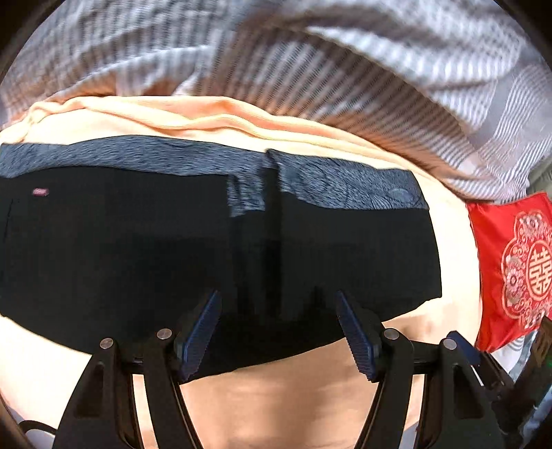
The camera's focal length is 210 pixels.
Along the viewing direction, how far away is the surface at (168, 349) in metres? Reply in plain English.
I'd estimate 0.066m.
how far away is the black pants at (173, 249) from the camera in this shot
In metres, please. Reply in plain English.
Depth: 0.150m.
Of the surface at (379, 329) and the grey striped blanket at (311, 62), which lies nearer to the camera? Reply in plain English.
The surface at (379, 329) is the nearer one.
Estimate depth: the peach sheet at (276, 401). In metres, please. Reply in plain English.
Around 0.165m.
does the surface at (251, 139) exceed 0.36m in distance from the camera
No
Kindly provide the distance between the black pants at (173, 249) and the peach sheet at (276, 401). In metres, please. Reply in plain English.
They're about 0.175m apart.
